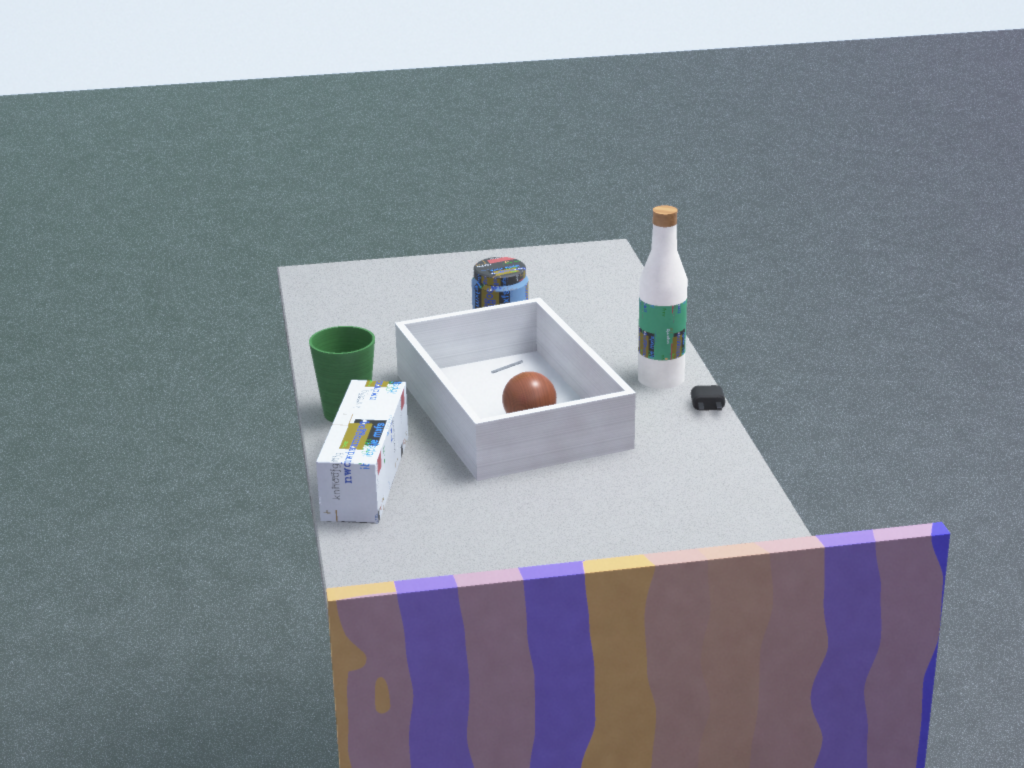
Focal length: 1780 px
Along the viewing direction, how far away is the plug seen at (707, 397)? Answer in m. 2.20
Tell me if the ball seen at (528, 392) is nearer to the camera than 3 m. yes
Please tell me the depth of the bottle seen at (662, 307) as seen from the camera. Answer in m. 2.22
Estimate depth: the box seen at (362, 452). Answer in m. 1.97
